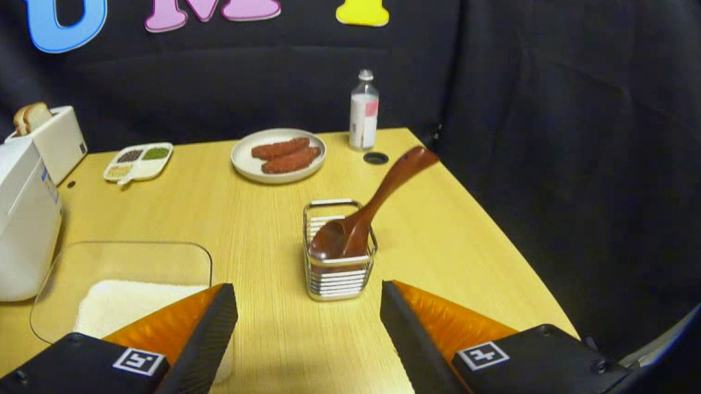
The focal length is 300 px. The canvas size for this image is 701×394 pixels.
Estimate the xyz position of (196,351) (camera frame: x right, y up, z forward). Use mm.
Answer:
(-50, -64, 82)

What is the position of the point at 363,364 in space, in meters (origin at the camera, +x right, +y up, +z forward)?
(0.023, -0.210, 0.279)

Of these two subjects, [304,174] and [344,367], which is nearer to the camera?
[344,367]

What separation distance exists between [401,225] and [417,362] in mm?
382

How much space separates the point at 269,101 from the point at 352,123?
0.927ft

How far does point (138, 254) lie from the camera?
0.333 m

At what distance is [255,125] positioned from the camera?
79.6 cm

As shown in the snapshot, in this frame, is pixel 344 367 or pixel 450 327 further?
pixel 344 367

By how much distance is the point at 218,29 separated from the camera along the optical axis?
58.2 cm

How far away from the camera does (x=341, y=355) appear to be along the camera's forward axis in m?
0.288

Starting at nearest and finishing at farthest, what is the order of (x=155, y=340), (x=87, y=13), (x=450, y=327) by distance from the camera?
(x=155, y=340) < (x=450, y=327) < (x=87, y=13)

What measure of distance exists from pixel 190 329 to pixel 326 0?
84.6cm

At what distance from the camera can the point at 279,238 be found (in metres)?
0.437

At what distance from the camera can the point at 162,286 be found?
320mm

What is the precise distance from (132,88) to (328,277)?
737 millimetres

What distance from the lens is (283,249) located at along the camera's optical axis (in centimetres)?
41.9

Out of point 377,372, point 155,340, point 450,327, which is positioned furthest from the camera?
point 377,372

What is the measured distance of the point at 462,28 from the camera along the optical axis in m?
0.826

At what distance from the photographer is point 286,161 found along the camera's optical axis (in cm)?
59.0

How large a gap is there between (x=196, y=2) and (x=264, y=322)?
0.784 metres

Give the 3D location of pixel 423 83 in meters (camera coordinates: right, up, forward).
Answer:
(0.261, 0.423, 0.922)

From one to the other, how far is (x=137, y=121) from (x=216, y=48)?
32.4 centimetres
